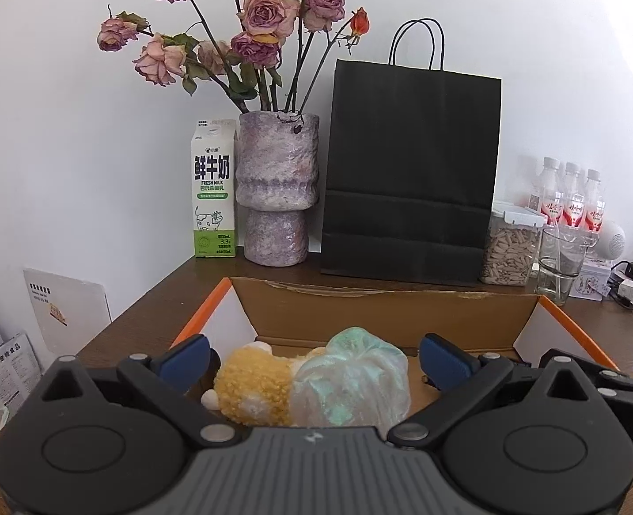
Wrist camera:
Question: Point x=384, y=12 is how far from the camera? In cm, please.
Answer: 45.9 centimeters.

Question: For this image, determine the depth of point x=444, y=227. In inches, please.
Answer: 18.3 inches.

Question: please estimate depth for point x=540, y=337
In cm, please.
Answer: 27.3 centimeters.

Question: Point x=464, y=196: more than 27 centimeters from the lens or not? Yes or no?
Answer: Yes.

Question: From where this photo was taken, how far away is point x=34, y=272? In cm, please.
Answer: 76.7 centimeters.

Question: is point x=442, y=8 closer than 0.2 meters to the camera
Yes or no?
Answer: No.

